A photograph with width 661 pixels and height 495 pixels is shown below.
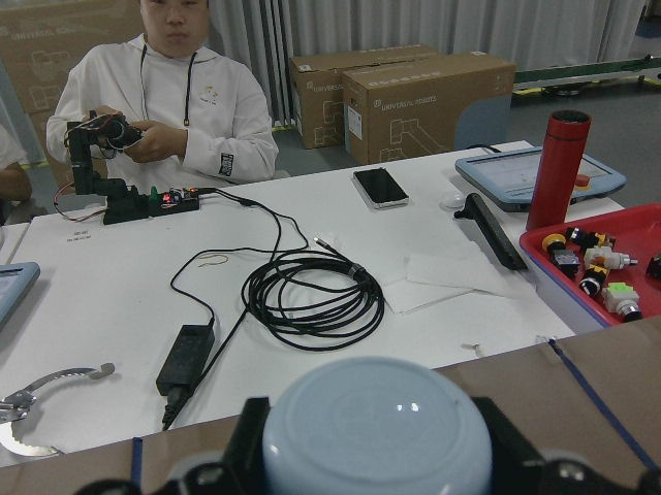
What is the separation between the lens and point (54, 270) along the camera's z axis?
34.09 inches

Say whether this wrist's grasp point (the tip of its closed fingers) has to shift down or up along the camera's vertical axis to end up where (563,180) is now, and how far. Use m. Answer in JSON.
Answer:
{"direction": "up", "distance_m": 0.168}

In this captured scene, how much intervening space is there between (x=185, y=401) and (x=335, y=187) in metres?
0.596

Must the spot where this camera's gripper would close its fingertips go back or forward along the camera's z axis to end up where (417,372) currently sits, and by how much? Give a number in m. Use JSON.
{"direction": "back", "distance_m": 0.029}

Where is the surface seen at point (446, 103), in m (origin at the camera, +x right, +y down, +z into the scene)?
(0.592, -0.757, 2.560)

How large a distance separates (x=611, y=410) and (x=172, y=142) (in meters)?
1.074

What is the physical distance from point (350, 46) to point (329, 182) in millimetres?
2254

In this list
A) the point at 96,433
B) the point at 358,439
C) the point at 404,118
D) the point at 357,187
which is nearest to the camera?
the point at 358,439

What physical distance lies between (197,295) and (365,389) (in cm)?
70.5

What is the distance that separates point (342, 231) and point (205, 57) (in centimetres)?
68.4

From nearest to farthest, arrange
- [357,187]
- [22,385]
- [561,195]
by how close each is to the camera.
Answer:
[22,385] → [561,195] → [357,187]

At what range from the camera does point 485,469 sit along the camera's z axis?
4.23 inches

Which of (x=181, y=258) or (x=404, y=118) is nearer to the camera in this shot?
(x=181, y=258)

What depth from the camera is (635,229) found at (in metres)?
0.851

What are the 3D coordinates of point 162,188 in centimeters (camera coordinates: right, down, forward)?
(-44.7, -14.5, 123.0)

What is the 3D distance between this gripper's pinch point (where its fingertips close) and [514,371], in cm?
43.2

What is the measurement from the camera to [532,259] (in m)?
0.774

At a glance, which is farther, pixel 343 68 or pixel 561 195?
pixel 343 68

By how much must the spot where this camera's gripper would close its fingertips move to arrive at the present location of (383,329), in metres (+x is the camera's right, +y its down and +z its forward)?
(0.059, 0.066, 0.546)

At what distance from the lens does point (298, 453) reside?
0.360ft

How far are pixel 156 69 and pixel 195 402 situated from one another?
944 millimetres

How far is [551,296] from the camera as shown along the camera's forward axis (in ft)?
2.410

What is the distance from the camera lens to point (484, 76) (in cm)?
255.0

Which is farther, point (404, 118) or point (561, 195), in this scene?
point (404, 118)

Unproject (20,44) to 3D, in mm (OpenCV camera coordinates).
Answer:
(-1477, -935, 2214)

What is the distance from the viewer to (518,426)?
1.586 feet

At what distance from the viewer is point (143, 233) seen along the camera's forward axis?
37.53 inches
